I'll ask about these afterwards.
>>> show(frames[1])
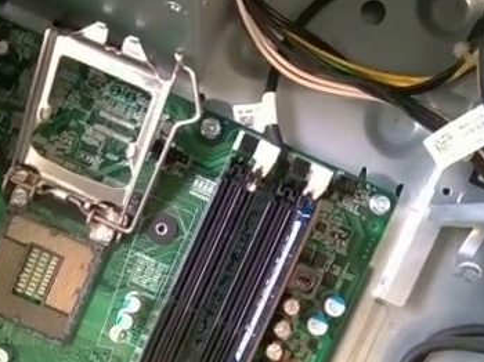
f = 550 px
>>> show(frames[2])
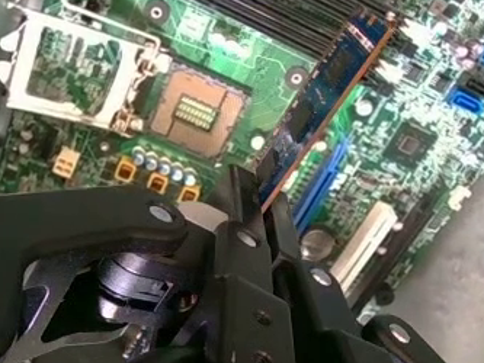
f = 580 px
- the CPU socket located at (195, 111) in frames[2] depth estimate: 30 centimeters
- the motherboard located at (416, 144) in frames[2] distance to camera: 31 centimeters
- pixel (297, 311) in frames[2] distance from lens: 12 centimeters
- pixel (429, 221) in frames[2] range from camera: 33 centimeters
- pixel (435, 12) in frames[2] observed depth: 28 centimeters
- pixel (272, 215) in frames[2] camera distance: 15 centimeters
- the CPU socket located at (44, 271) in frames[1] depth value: 21 centimeters
